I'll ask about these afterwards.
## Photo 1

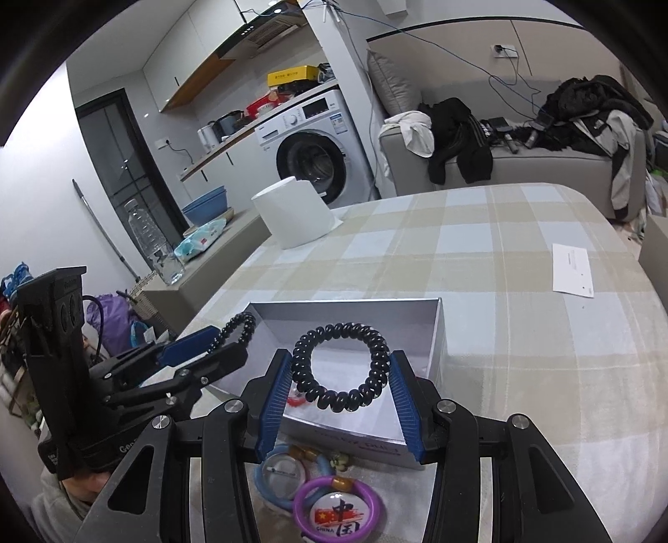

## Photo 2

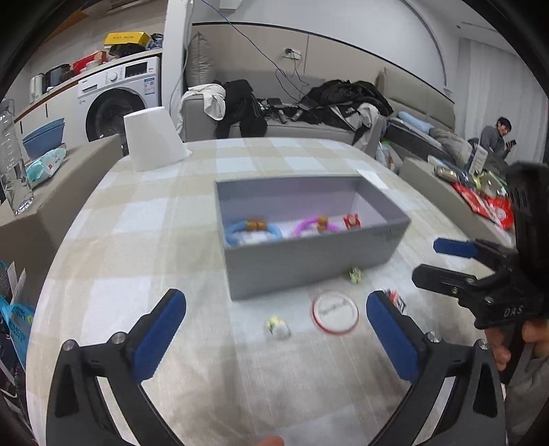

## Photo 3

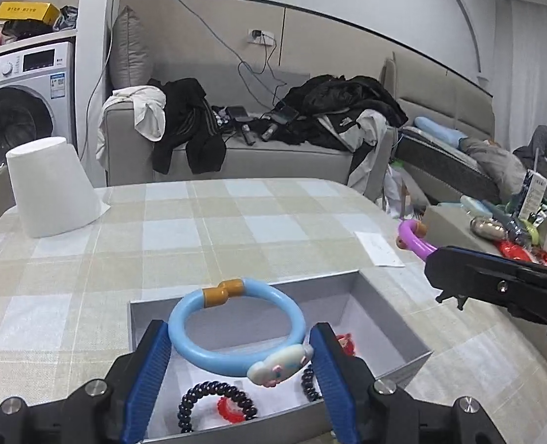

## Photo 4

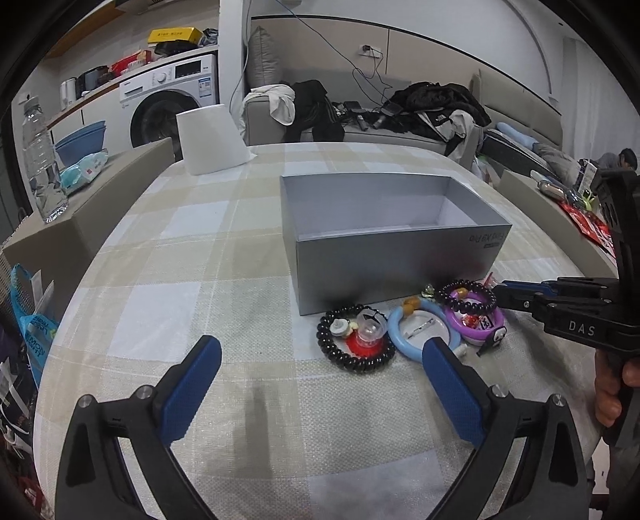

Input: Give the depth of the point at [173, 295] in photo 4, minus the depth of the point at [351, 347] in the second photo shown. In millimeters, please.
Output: 30 millimetres.
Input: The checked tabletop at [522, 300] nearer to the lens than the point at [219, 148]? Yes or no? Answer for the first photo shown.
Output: Yes.
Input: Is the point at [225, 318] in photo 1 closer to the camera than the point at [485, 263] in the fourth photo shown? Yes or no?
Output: No.
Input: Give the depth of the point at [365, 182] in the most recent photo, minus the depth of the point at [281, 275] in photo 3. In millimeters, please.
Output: -114 millimetres.
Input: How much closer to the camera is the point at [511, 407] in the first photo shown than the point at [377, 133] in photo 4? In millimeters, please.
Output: 954 millimetres.
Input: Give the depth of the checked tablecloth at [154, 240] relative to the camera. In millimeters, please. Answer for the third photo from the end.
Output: ~214 millimetres.
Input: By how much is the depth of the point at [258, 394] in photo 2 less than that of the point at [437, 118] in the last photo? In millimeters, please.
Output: 1004 millimetres.
